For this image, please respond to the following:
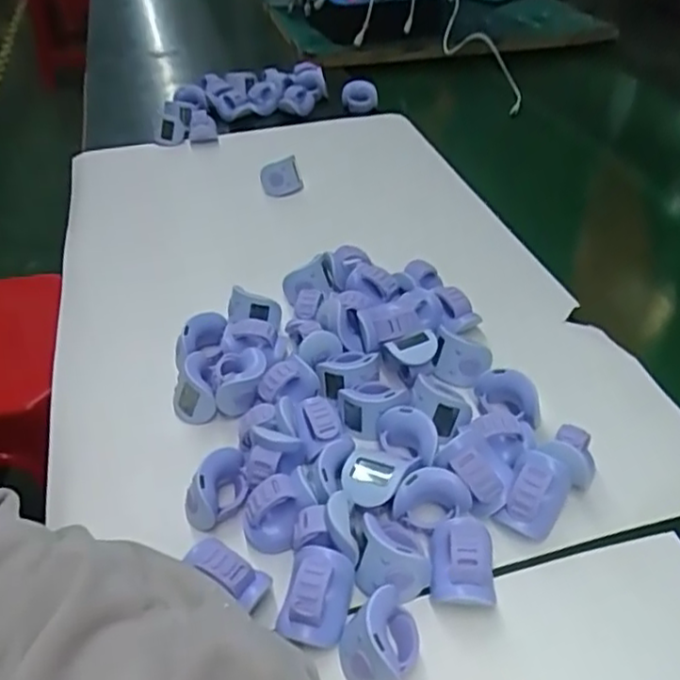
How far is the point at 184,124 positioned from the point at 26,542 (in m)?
0.560

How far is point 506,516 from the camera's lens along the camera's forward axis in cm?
33.3

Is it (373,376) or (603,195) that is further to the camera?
(603,195)

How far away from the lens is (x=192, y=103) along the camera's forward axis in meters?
0.711

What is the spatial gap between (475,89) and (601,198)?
1.037m

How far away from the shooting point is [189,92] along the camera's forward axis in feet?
2.354

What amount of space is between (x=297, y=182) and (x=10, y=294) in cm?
52.0

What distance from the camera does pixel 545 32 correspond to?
3.036ft

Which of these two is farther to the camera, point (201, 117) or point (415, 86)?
point (415, 86)

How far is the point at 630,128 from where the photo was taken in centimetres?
176.2

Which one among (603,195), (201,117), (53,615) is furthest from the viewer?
(603,195)

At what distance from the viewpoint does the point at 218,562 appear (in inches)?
11.70

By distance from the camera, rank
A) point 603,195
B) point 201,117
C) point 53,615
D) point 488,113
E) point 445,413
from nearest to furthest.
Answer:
point 53,615 < point 445,413 < point 201,117 < point 488,113 < point 603,195

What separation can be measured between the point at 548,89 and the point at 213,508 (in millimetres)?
1084

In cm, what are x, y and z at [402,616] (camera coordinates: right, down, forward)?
(2.8, 12.4, 29.4)

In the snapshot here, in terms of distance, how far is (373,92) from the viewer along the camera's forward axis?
73.9cm

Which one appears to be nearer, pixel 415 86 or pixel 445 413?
pixel 445 413

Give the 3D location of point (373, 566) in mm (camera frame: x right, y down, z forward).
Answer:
(16, 106, 308)

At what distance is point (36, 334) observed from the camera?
2.832ft

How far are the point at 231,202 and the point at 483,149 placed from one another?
59.1cm

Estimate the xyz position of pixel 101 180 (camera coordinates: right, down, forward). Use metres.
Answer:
(-0.279, -0.187, 0.767)

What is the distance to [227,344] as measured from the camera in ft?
1.412

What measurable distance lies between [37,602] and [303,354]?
212 mm
